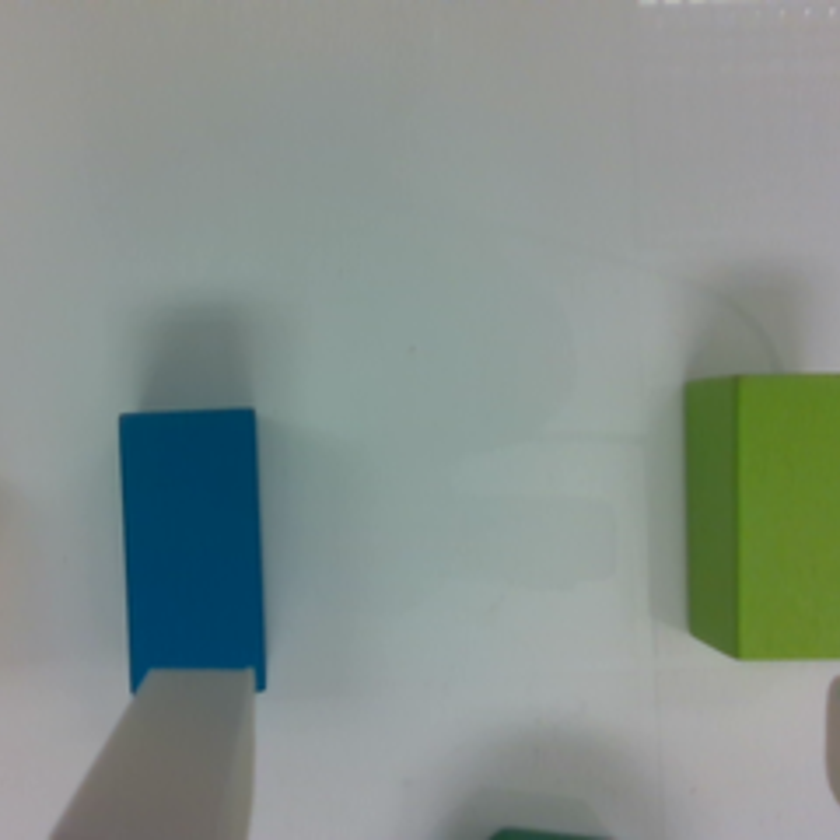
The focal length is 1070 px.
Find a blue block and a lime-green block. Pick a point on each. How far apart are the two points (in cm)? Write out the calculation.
Blue block: pixel (194, 544), depth: about 22.6 cm
Lime-green block: pixel (775, 516), depth: about 22.8 cm
Difference in the image plane: about 12.3 cm
Depth difference = 22.8 - 22.6 = 0.2 cm
Distance = sqrt(difference in the image plane^2 + depth difference^2) = sqrt(12.3^2 + 0.2^2) = 12.3 cm
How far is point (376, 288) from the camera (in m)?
0.253
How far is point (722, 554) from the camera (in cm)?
23.6
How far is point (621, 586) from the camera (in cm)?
25.3
